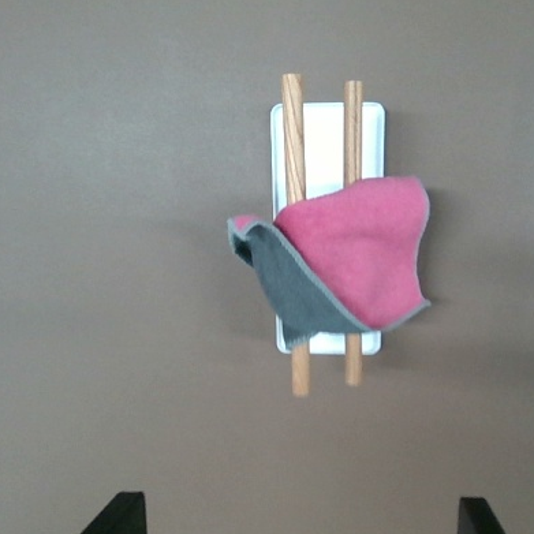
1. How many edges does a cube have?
Twelve
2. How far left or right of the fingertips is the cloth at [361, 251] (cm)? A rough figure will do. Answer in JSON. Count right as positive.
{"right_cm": 3}
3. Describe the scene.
A white, rounded rectangular object lies on a plain brownish-grey surface with two wooden sticks across it. A pink and grey cloth is draped over the sticks, with one side folded to show its grey face. Two dark gripper tips show at the bottom edge of the photo.
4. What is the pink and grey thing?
A cloth
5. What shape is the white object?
Rectangle with rounded corners
